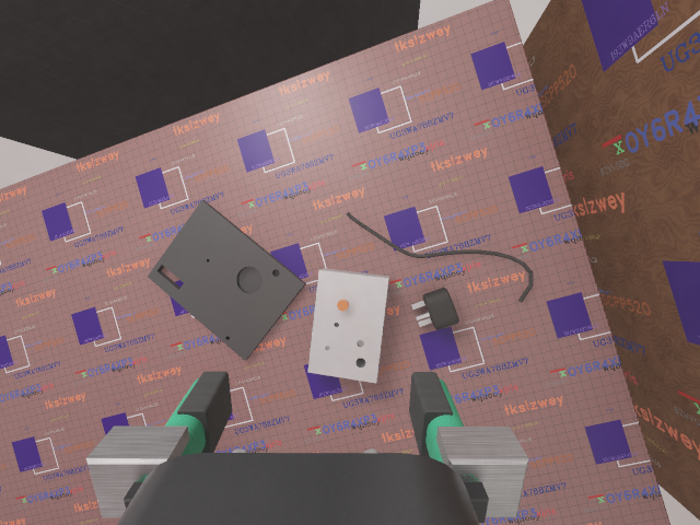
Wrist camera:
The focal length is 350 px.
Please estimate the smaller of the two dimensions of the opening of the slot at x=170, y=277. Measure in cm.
1.2
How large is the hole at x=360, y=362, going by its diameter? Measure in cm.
1.1
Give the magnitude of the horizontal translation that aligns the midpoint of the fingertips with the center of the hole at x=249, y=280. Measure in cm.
15.6
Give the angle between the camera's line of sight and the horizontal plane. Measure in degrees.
82
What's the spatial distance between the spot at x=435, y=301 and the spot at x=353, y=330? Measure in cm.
9.9
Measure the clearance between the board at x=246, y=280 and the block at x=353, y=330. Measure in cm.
2.2
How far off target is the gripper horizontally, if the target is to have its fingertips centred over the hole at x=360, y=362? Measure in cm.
6.9
